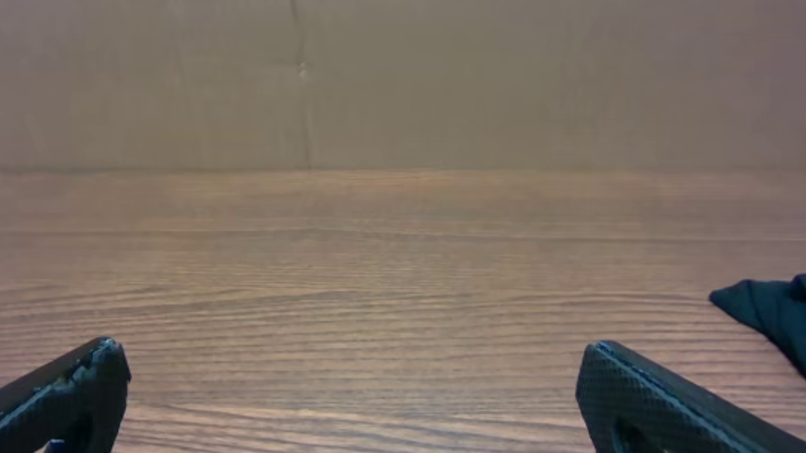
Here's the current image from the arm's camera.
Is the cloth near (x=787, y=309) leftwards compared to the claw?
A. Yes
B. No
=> B
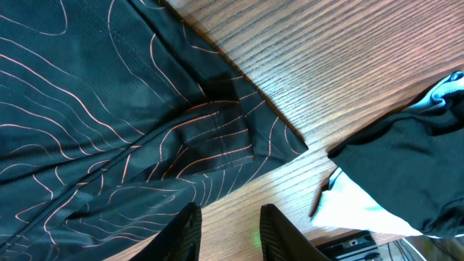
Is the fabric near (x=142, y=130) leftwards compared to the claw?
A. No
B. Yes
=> B
